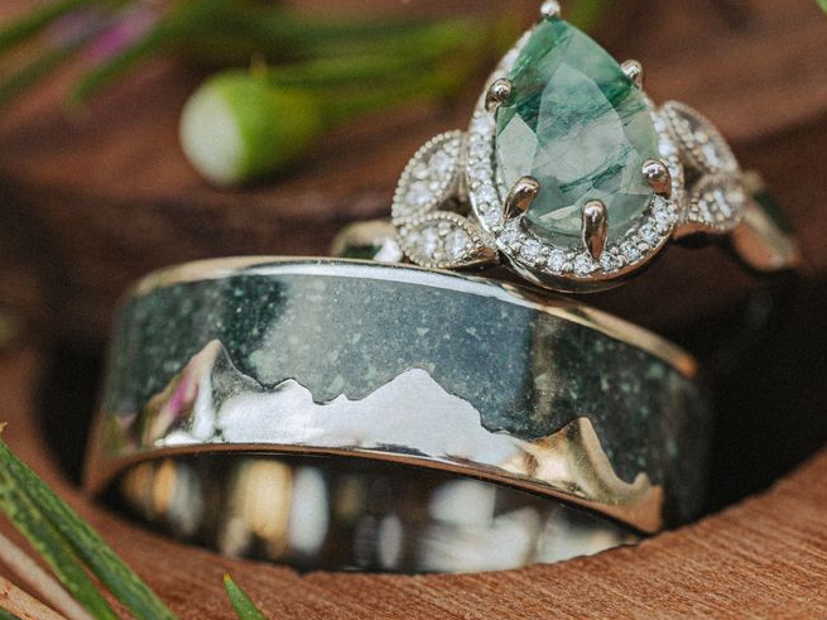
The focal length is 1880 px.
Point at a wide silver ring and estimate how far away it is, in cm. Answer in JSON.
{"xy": [389, 416], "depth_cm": 6.9}
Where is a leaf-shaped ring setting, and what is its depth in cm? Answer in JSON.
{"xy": [575, 172], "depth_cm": 7.0}
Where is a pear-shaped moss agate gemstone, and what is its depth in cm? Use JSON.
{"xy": [575, 133], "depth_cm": 7.0}
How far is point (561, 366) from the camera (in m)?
0.070
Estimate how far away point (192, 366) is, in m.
0.072
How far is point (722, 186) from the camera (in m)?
0.073
